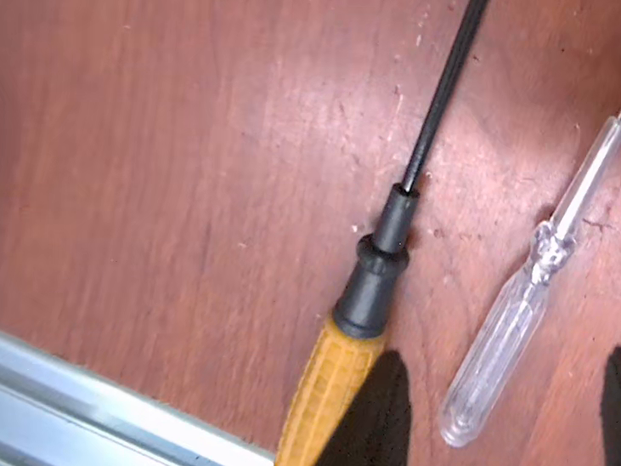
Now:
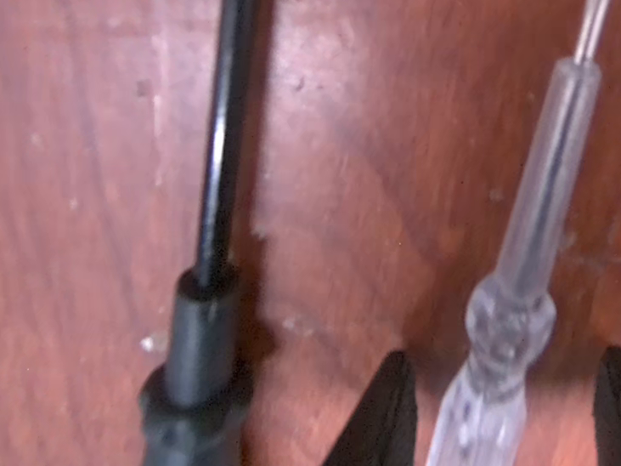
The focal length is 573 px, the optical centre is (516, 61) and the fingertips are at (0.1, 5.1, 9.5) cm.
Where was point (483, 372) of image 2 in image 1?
[531, 275]
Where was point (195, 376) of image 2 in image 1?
[393, 235]
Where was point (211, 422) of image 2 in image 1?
[392, 264]
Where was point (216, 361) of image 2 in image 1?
[402, 233]
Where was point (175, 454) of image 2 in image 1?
[371, 276]
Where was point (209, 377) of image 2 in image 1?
[397, 241]
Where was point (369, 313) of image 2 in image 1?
[474, 232]
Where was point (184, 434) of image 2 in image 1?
[380, 265]
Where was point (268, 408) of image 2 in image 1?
[407, 282]
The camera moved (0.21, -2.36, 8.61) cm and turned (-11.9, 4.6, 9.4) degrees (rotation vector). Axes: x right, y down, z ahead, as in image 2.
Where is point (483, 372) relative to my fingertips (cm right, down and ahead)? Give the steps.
Match in image 1: (531, 275)
Lens distortion: small
Without the rotation = (531, 275) rotated by (11.9, -4.6, -9.4) degrees = (509, 146)
Parallax in y = 146 - 372 = -226 px
Pixels from centre = 146 - 61 = 85 px
Depth = (focal length · move down - pixels from centre · move ahead) / parallax = (573 · (-2.36) - 85 · 8.61) / (-226) = (-1352.28 - 731.85) / (-226) = -2084.13 / (-226) = 9.2 cm
Right of the camera ≈ -0.5 cm
Down from the camera ≈ 4.7 cm
From the fingertips = (right, down, depth) - fingertips = (-0.5, 4.7, 9.2) - (0.1, 5.1, 9.5) = (-0.6, -0.4, -0.3) cm
If I closed now, would that point be between the fingertips? yes
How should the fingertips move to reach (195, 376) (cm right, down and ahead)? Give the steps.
Match in image 1: (393, 235)
Lens distortion: small
Without the rotation = (393, 235) rotated by (11.9, -4.6, -9.4) degrees = (370, 134)
Parallax in y = 134 - 376 = -242 px
Pixels from centre = 134 - 61 = 73 px
Depth = (focal length · move down - pixels from centre · move ahead) / parallax = (573 · (-2.36) - 73 · 8.61) / (-242) = (-1352.28 - 628.53) / (-242) = -1980.81 / (-242) = 8.2 cm
Right of the camera ≈ -4.6 cm
Down from the camera ≈ 4.2 cm
From the fingertips = (right, down, depth) - fingertips = (-4.6, 4.2, 8.2) - (0.1, 5.1, 9.5) = (-4.7, -0.9, -1.3) cm
If I closed now, would that point be between the fingertips? maybe
